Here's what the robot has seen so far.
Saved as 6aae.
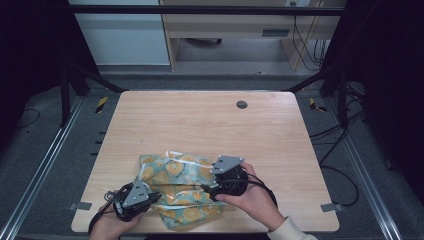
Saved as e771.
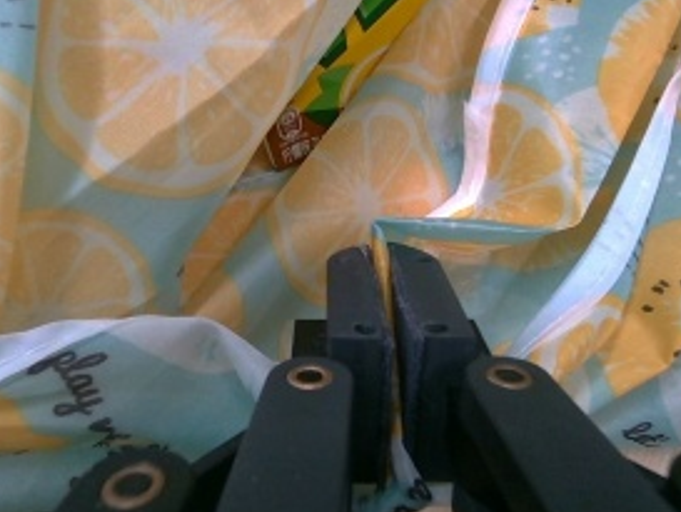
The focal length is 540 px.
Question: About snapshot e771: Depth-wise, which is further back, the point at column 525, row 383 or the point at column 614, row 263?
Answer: That would be the point at column 614, row 263.

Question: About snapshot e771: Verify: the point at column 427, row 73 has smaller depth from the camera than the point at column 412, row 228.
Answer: No

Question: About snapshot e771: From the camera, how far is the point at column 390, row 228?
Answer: Maybe 11.8 centimeters.

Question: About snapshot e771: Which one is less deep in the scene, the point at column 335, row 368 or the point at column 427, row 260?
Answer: The point at column 335, row 368.

